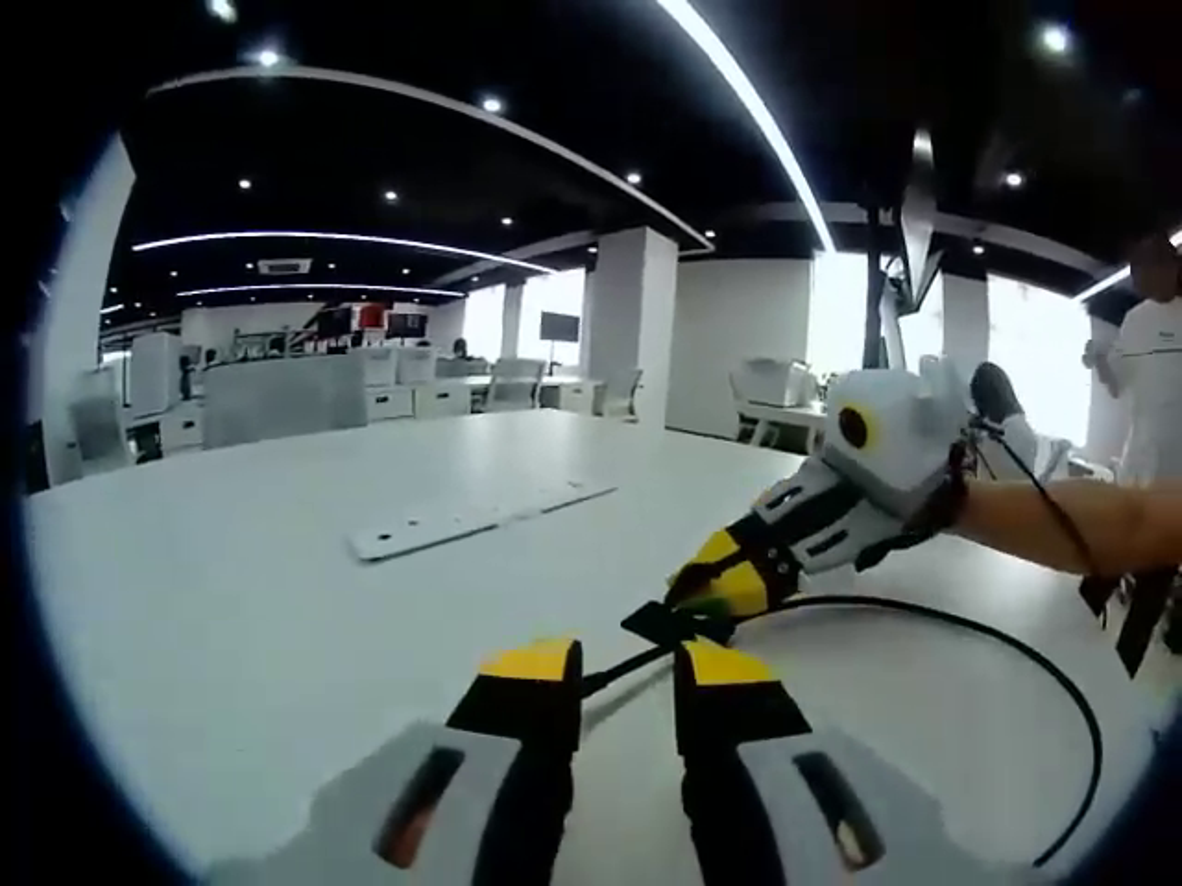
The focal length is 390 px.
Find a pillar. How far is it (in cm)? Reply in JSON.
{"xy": [628, 323], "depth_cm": 420.9}
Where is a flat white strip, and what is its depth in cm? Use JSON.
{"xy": [479, 517], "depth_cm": 33.6}
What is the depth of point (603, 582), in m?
0.256
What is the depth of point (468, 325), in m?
5.906
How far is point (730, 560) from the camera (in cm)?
20.6
